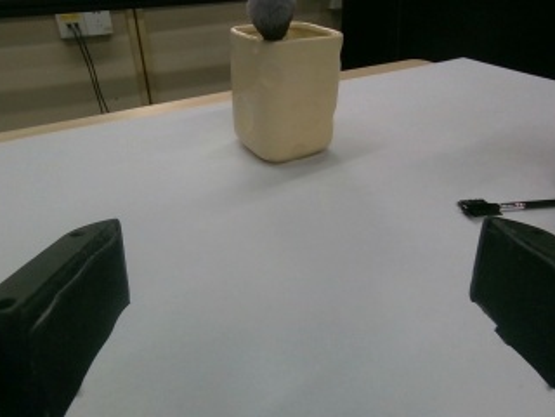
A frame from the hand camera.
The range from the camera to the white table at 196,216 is 28.7 cm.
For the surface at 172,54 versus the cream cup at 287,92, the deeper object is the surface at 172,54.
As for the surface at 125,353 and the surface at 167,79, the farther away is the surface at 167,79.
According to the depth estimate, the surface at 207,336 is 19.9 cm from the camera.
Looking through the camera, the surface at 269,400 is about 17.1 cm away.
